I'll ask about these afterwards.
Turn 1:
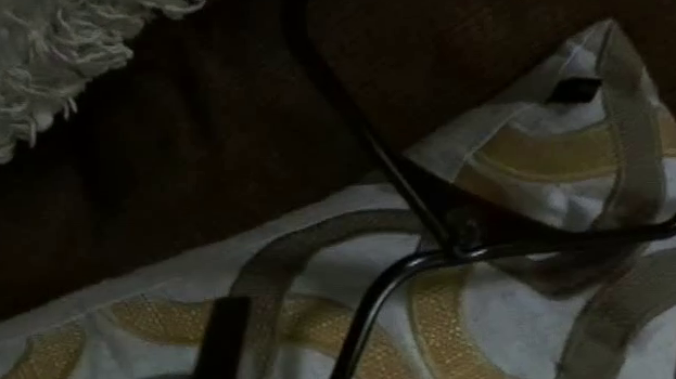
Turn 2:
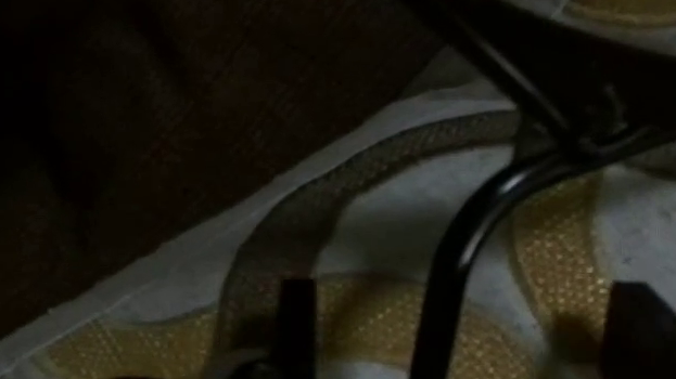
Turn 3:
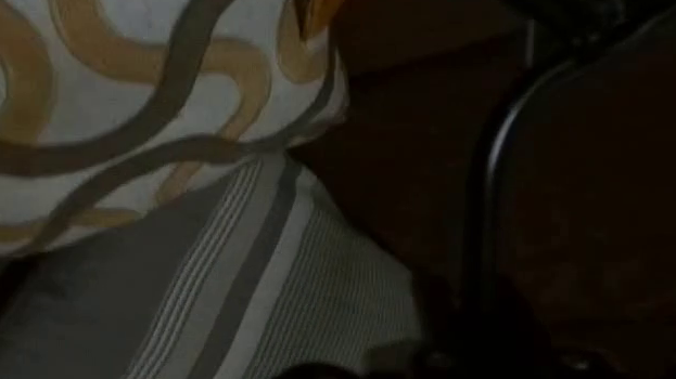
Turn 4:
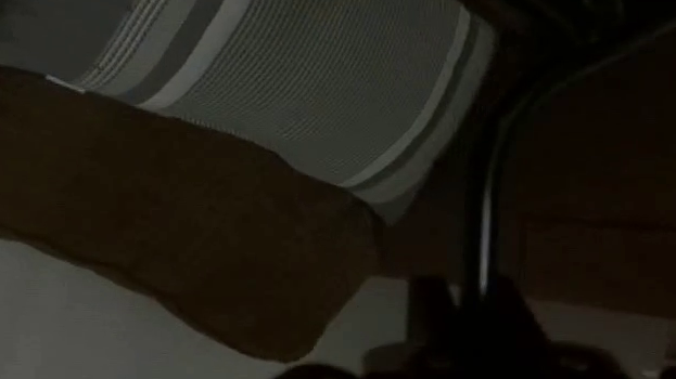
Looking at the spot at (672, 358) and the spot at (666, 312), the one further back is the spot at (672, 358).
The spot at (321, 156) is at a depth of 96.9 centimeters.
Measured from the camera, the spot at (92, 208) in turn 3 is 43.8 centimeters away.
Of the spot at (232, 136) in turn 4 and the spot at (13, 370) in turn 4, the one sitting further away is the spot at (13, 370) in turn 4.
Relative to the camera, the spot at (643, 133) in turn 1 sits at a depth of 33.4 centimeters.
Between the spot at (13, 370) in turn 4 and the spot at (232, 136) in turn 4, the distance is 53.0 centimeters.
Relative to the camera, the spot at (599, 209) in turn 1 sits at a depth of 33.2 centimeters.
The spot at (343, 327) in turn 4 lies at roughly 167.3 centimeters from the camera.
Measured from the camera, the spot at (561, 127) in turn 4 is 103.1 centimeters away.
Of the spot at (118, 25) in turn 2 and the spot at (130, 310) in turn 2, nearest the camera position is the spot at (130, 310) in turn 2.
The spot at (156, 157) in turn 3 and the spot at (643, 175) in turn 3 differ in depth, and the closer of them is the spot at (156, 157) in turn 3.
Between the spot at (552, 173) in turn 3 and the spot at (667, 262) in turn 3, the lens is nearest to the spot at (552, 173) in turn 3.
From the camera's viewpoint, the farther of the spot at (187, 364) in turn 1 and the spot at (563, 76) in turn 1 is the spot at (563, 76) in turn 1.
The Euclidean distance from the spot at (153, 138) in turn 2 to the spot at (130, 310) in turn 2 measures 14.5 centimeters.
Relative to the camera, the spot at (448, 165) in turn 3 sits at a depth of 67.8 centimeters.
